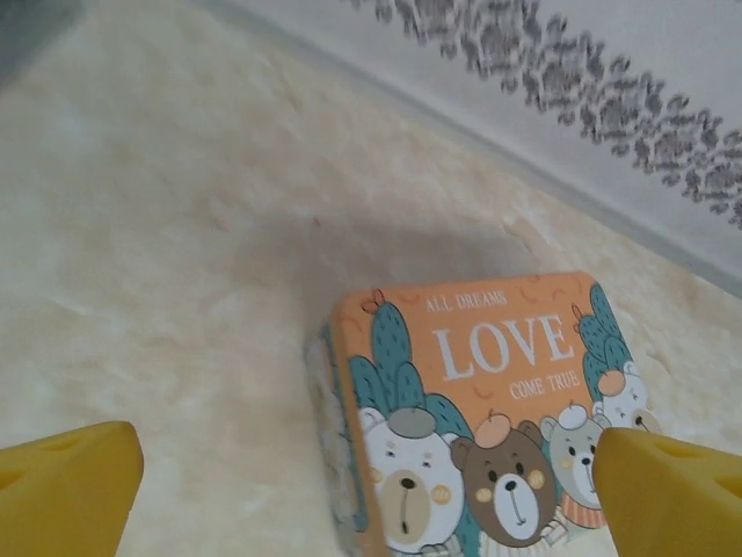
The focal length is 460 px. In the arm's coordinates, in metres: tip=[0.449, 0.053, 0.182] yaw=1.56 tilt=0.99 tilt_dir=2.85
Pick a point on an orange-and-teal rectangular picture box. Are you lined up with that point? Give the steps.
Orange-and-teal rectangular picture box: pixel (487, 348)
Where the gripper would land if lowered vertically: (237, 488)
Error right in the picture ≈ 0.102 m
Error up in the picture ≈ 0.064 m
Picture right, in the arm's axes = (cos(yaw), sin(yaw)) = (cos(1.56), sin(1.56)) = (0.011, 1.000)
Picture up, in the arm's axes = (-sin(yaw), cos(yaw)) = (-1.000, 0.011)
Move = error right · picture right + error up · picture up = 0.102 · (0.011, 1.000) + 0.064 · (-1.000, 0.011) = (-0.063, 0.103) m
Goal = tip + move = (0.449, 0.053) + (-0.063, 0.103) = (0.386, 0.156) m
Distance to move = √((-0.063)² + 0.103²) = 0.121 m
Lined up (within 0.02 m)? 0.121 ≥ 0.02, so no
